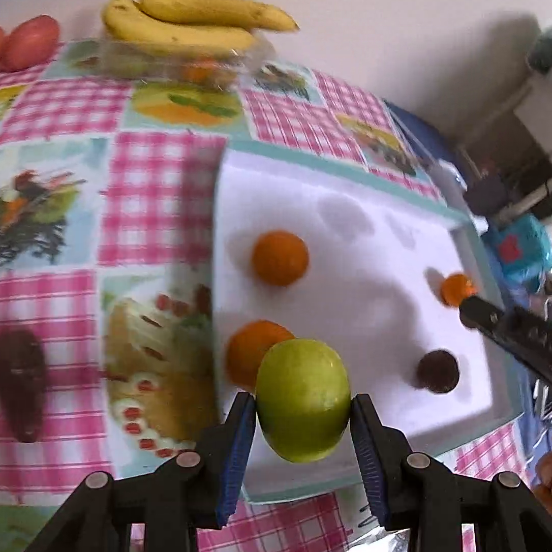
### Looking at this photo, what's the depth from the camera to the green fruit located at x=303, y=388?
10.1 centimeters

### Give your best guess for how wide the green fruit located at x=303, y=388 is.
3.4 centimeters

